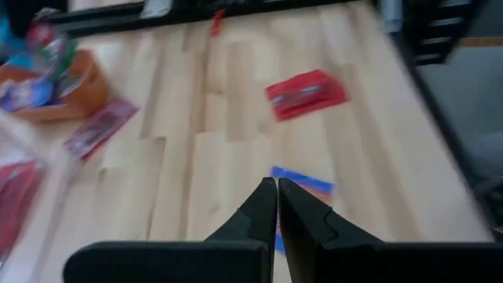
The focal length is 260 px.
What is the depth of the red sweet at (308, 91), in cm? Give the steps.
Physical size: about 10.4 cm
Edge pixels: (271, 103), (339, 83)
Apparent size = sqrt((339 - 271)^2 + (103 - 83)^2) = 71 px
Distance from the camera = focal length * physical size / apparent size = 260 * 10.4 / 71 = 38.1 cm
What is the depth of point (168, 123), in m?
0.376
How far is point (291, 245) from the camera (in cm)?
8.2
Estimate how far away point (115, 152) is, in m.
0.358
